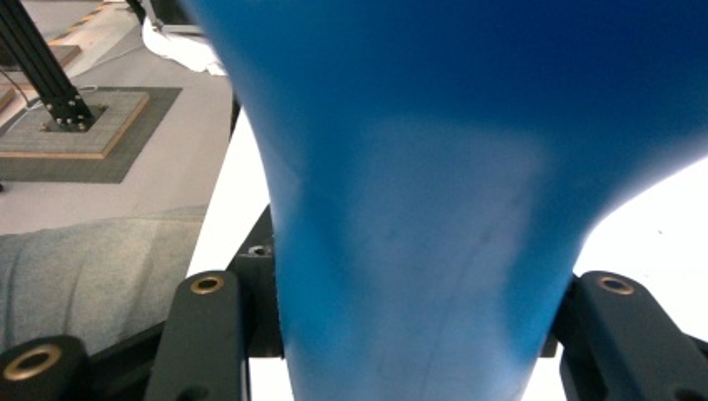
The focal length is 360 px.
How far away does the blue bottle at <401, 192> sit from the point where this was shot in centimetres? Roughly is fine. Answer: About 5 cm.
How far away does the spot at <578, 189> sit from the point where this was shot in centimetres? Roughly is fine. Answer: About 5 cm.
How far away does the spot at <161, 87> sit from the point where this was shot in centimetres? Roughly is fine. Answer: About 170 cm.
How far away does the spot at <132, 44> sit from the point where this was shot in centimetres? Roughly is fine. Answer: About 205 cm.
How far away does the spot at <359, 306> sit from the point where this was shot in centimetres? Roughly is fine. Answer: About 6 cm.
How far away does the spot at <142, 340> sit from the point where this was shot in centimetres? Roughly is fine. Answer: About 7 cm.
